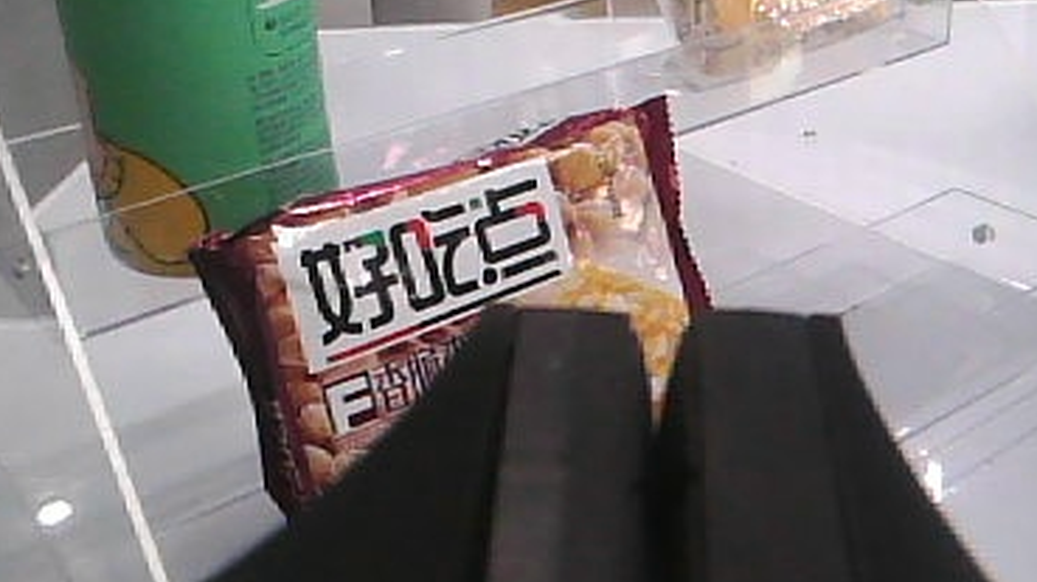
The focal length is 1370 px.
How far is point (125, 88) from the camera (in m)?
0.360
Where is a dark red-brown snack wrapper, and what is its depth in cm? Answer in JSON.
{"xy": [352, 291], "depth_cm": 34.8}
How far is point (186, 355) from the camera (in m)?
0.540
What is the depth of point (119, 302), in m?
0.361
